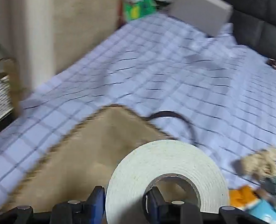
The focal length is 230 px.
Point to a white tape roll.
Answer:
[166, 181]

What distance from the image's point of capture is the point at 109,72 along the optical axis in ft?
1.667

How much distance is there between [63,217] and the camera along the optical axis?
3.15 inches

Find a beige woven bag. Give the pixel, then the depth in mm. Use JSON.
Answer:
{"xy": [92, 159], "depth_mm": 308}

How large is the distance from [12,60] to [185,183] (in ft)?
1.715

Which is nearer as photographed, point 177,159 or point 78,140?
point 177,159

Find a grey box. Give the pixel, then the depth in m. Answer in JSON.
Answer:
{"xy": [201, 10], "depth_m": 0.737}

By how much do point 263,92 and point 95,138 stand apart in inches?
21.90

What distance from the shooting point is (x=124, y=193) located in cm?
13.6

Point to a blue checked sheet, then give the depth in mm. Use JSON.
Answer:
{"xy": [188, 75], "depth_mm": 567}

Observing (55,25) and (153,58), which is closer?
(55,25)

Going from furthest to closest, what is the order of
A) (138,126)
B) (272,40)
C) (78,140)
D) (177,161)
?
1. (272,40)
2. (138,126)
3. (78,140)
4. (177,161)

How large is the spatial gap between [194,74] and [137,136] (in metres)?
0.335

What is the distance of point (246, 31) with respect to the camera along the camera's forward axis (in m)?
1.102

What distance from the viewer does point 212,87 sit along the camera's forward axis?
1.698 feet

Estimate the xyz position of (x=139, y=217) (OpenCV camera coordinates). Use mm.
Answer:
(1, 64, 131)

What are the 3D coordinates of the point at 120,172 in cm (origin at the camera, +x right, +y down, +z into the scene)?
(-1.1, 3.8, 14.1)

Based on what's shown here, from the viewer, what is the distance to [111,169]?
1.082ft

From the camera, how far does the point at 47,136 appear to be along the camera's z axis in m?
0.320

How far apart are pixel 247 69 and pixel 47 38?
57.9cm

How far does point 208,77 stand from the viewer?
0.562 metres
